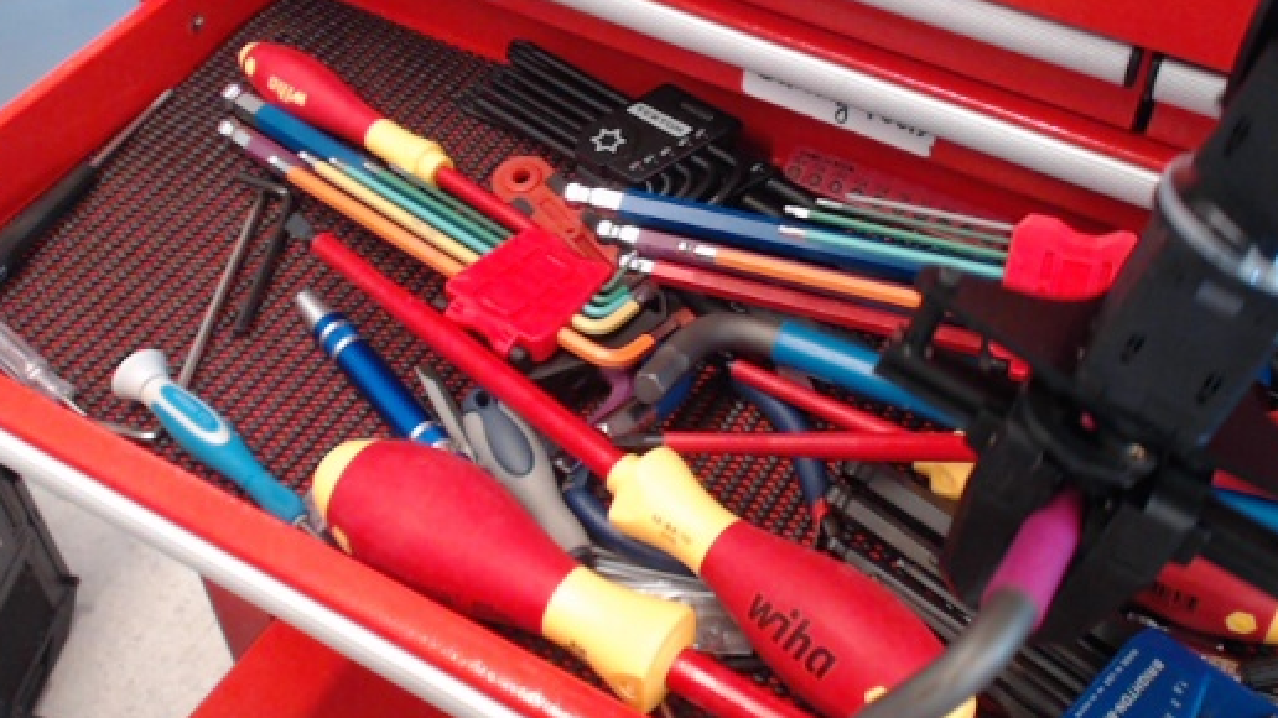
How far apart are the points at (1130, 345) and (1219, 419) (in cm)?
2.3
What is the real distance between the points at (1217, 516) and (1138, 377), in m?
0.041
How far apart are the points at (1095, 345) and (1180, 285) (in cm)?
2.5
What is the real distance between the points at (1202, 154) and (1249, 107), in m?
0.013
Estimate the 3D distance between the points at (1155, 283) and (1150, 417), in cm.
3.0
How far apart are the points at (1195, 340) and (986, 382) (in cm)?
5.0
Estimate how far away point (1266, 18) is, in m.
0.271
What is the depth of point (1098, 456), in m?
0.316
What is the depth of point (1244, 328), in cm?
28.1
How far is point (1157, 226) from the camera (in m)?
0.306
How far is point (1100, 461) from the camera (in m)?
0.315
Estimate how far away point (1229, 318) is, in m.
0.282
